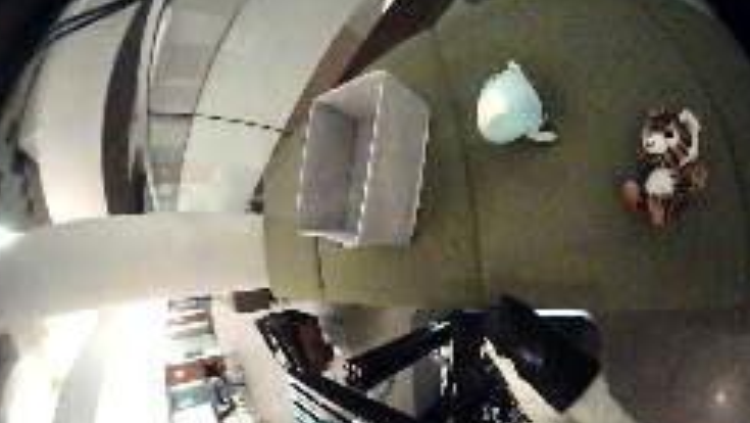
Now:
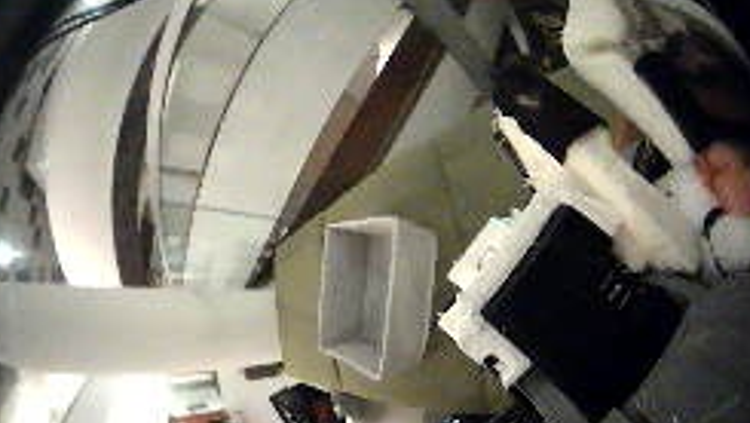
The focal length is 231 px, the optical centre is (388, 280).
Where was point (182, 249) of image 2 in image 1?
[173, 196]
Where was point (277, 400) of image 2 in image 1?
[263, 324]
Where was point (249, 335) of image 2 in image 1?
[236, 256]
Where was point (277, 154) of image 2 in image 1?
[272, 87]
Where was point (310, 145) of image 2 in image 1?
[310, 72]
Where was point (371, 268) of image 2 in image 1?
[360, 153]
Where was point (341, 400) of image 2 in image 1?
[329, 328]
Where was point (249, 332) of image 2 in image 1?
[236, 253]
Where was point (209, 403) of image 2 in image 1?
[206, 349]
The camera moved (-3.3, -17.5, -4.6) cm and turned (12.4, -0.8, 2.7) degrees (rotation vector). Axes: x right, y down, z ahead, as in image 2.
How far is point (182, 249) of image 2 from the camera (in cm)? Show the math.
In image 1: (173, 196)
Lens distortion: too large to triangulate
Depth ≈ 355.1 cm
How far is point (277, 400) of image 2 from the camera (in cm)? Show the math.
In image 1: (263, 324)
Lens distortion: too large to triangulate
Depth ≈ 126.9 cm
